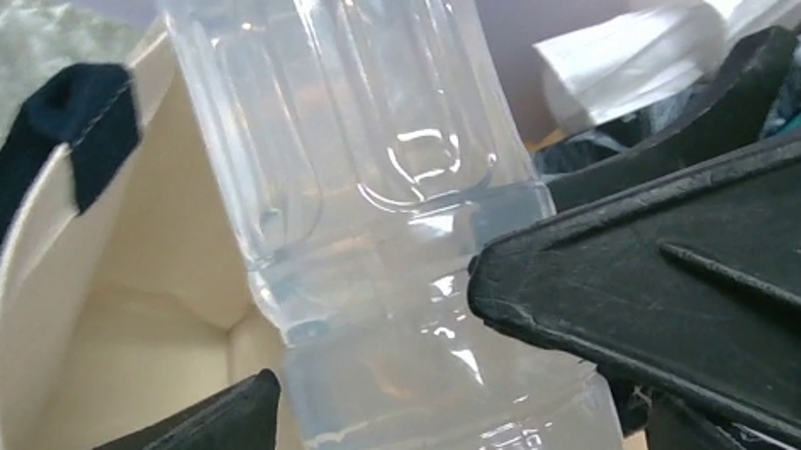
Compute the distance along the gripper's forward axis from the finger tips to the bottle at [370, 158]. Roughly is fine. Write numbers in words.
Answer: Two centimetres.
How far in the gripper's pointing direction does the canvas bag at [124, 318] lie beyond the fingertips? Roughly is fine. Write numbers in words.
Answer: Eighteen centimetres.
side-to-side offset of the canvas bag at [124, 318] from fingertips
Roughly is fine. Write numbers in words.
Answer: Left by twenty-two centimetres.
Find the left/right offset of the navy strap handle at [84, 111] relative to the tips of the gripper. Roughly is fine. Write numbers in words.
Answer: Left by eleven centimetres.
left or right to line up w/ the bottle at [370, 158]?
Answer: Left.
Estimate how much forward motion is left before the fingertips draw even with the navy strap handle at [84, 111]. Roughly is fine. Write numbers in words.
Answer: Eight centimetres.
